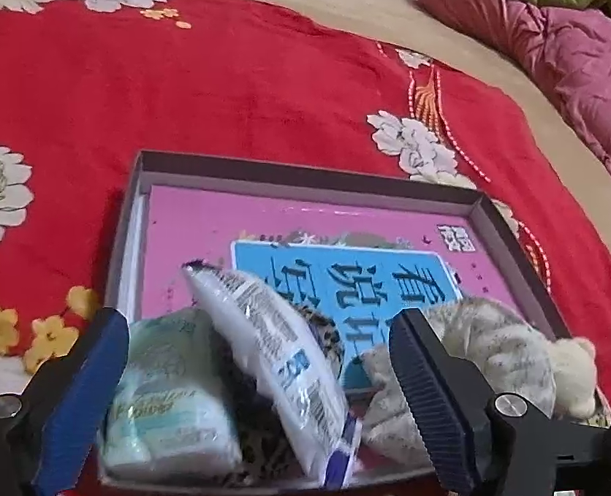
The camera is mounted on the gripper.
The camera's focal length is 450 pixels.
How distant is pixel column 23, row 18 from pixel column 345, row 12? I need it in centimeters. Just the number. 55.5
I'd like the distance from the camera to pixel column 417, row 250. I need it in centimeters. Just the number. 35.1
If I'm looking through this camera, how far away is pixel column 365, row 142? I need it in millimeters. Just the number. 427
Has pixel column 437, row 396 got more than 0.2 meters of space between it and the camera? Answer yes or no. no
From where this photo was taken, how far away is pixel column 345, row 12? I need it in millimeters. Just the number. 731
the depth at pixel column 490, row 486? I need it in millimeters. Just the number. 69
